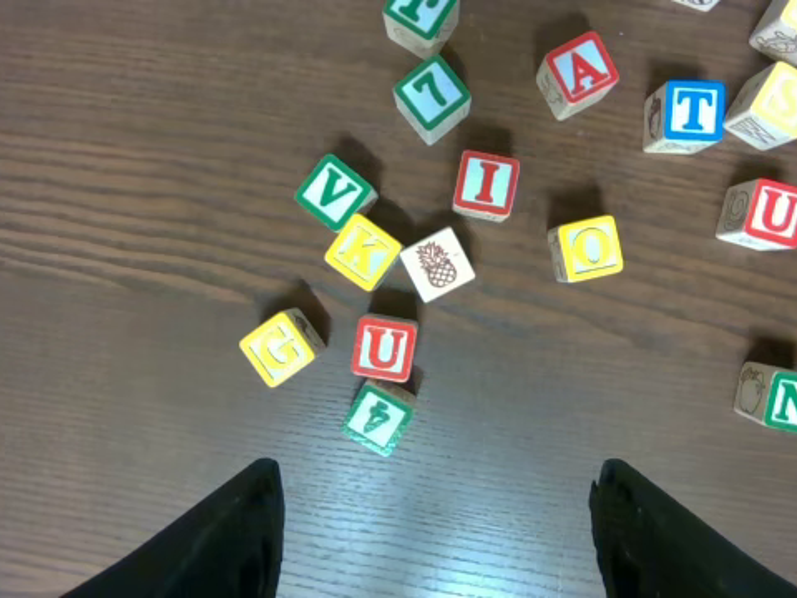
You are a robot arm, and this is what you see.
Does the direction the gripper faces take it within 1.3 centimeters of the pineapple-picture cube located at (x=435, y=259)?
Nope.

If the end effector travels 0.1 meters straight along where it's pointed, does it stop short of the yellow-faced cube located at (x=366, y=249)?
Yep.

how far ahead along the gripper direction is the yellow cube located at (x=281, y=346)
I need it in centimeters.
17.1 centimeters.

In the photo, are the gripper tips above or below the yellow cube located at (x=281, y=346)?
Below.

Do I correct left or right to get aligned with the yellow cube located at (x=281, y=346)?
Left.

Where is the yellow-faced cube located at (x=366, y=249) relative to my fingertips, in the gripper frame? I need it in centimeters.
3.5 centimeters left; 2.7 centimeters down; 19.0 centimeters forward.

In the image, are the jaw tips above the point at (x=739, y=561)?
Yep.

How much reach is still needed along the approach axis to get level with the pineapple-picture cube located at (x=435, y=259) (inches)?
7.4 inches.

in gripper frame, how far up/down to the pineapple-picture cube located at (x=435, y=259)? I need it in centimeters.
3.2 centimeters down.

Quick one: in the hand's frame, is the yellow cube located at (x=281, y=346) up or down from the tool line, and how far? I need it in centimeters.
7.4 centimeters down.

